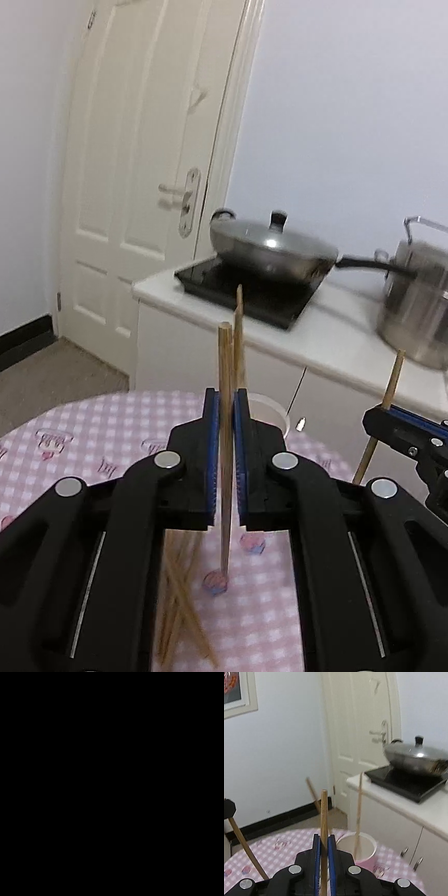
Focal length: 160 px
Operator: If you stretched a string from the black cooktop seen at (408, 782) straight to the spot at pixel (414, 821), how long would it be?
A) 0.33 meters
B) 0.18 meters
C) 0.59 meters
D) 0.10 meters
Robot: B) 0.18 meters
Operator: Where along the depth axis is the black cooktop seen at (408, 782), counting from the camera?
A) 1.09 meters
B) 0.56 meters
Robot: B) 0.56 meters
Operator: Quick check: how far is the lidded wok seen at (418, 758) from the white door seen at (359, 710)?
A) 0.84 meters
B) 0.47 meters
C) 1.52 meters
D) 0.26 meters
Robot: A) 0.84 meters
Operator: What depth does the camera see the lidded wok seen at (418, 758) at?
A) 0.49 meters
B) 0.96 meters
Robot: A) 0.49 meters
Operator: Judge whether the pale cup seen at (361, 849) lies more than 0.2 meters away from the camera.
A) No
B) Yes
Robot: B) Yes
